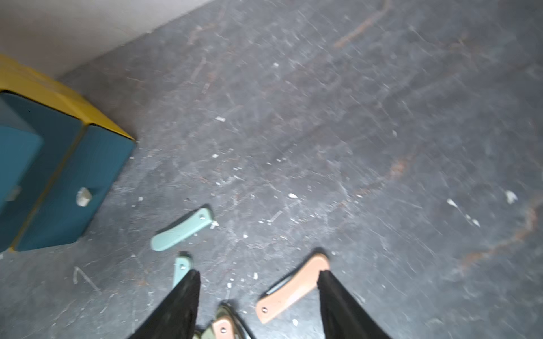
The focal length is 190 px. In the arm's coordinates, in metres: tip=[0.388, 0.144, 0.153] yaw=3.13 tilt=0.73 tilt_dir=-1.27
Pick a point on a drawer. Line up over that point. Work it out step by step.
Drawer: at (59, 223)
Where the gripper would land: (293, 243)
Offset right in the image: about -0.323 m
Offset up in the image: about 0.016 m
Image right, in the arm's axes = (cos(yaw), sin(yaw)) = (cos(3.13), sin(3.13)) = (-1.000, 0.012)
Image up, in the arm's axes = (-sin(yaw), cos(yaw)) = (-0.012, -1.000)
Move = offset right * image right + offset up * image up = -0.323 * (-1.000, 0.012) + 0.016 * (-0.012, -1.000) = (0.323, -0.020) m
Target = tip + move = (0.388, 0.144) + (0.323, -0.020) = (0.711, 0.124) m
Length of the move = sqrt(0.323^2 + (-0.020)^2) = 0.324 m
Lined up already (within 0.02 m)? 0.324 >= 0.02, so no
